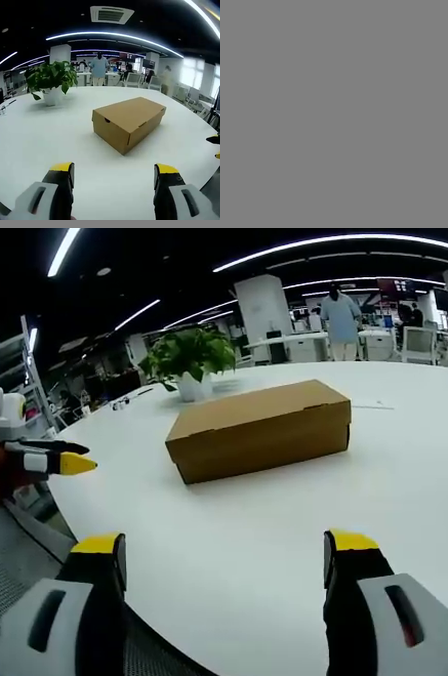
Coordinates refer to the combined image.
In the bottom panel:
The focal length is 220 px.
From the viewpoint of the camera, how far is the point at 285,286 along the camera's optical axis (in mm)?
4262

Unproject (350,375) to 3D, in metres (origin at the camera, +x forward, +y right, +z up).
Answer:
(0.693, 0.486, 0.290)

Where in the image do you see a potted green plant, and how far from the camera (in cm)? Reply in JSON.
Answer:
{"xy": [192, 356], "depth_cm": 71.3}

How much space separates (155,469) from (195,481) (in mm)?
126

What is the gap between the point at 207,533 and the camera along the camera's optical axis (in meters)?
0.267

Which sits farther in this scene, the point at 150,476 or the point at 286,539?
the point at 150,476

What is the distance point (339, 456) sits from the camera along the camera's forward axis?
1.074 ft

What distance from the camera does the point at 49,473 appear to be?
201mm

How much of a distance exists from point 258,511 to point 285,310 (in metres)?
5.688

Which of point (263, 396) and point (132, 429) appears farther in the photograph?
point (132, 429)

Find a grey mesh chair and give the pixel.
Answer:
(2, 583)

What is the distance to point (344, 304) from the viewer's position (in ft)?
5.941

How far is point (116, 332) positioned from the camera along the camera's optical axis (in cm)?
473.1

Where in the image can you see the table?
(428, 475)

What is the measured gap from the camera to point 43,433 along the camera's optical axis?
1.642 meters

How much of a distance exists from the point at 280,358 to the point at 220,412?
14.215ft

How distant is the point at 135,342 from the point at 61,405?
8.673ft

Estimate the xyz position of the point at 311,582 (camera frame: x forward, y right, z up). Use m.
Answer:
(0.174, 0.086, -0.130)

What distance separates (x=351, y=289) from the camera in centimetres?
358.1

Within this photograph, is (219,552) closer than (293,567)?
No
